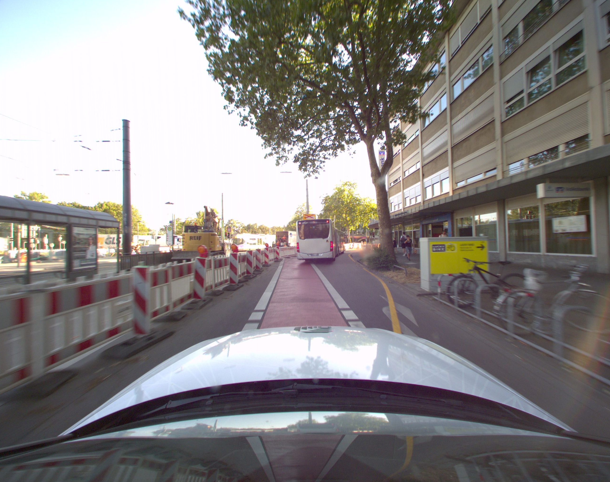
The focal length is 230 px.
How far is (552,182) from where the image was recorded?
798cm

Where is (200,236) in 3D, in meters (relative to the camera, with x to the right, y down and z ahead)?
(-7.52, -0.32, 16.76)

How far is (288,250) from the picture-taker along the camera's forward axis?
892 inches

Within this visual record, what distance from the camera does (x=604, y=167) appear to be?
20.9 ft

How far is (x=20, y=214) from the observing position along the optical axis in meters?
7.46

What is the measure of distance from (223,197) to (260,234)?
16.2 meters

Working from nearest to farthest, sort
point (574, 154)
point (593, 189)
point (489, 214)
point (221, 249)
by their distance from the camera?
point (574, 154)
point (593, 189)
point (489, 214)
point (221, 249)

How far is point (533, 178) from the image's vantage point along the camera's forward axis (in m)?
7.48

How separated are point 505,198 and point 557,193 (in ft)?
12.8

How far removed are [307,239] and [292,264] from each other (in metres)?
2.13

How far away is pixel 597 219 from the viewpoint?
7.37m

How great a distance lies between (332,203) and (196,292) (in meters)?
41.1

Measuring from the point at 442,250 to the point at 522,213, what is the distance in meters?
7.56

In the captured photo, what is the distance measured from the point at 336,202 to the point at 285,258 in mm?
26524

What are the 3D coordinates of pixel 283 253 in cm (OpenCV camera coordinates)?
(-190, 109, 2098)

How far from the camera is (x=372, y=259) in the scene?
11.7 metres

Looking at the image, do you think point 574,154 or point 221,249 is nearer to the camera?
point 574,154

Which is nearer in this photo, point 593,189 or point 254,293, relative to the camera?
point 254,293

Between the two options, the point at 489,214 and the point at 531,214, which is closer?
the point at 531,214

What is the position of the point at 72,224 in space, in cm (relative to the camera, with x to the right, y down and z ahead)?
(-913, -64, 921)

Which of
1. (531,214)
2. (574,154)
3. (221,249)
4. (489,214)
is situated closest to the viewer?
(574,154)

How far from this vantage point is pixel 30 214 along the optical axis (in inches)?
306

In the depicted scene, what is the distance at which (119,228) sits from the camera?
1174 cm
